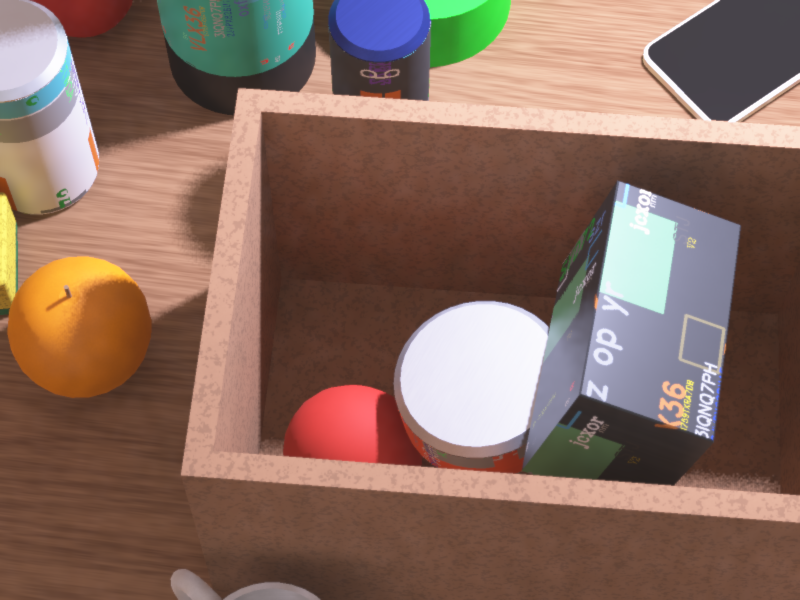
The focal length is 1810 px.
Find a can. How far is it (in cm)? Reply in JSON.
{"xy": [472, 385], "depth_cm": 87.2}
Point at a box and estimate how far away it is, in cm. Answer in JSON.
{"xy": [635, 344], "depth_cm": 79.5}
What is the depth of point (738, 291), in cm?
97.8
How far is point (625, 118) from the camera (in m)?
0.858
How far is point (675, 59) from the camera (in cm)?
107.0
